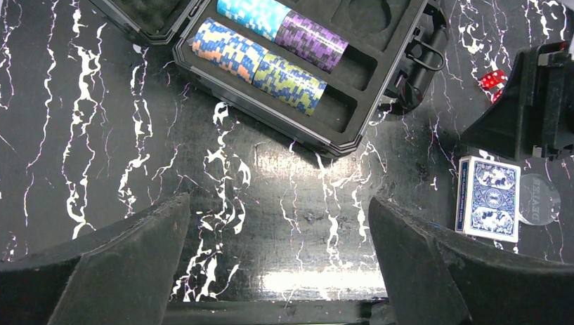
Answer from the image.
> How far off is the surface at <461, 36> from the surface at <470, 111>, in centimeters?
10 centimeters
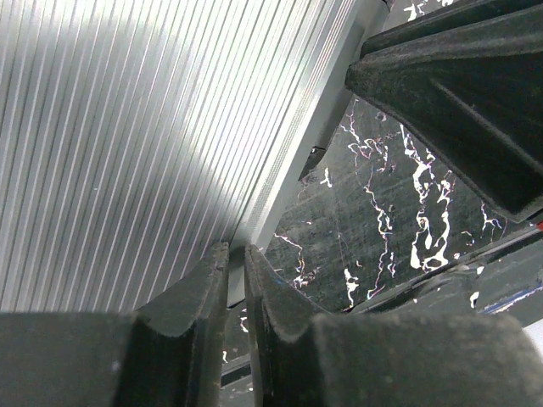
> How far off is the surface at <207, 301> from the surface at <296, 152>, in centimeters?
7 centimeters
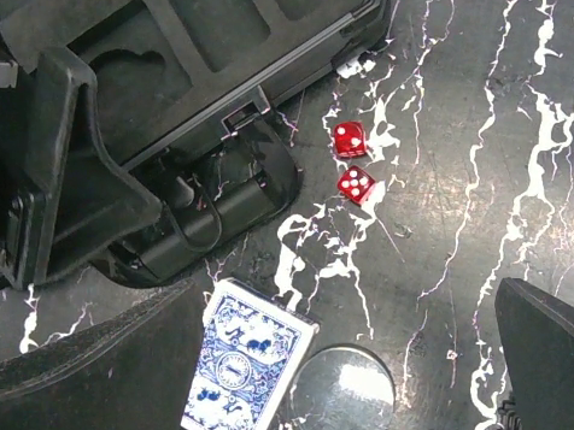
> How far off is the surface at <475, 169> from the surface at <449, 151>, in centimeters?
2 centimeters
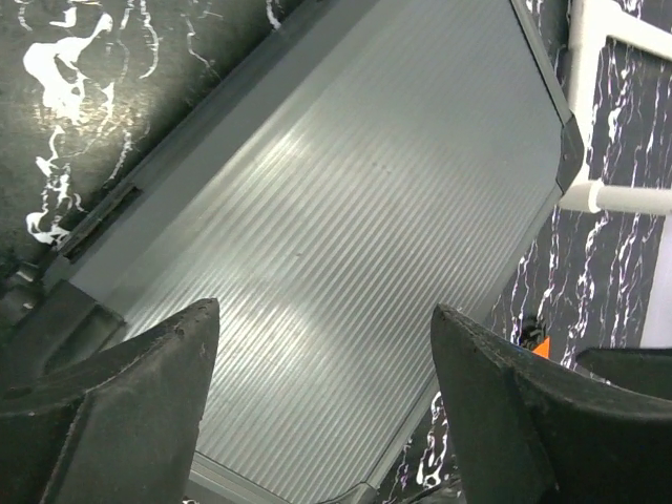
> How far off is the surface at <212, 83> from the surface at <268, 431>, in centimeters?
20 centimeters
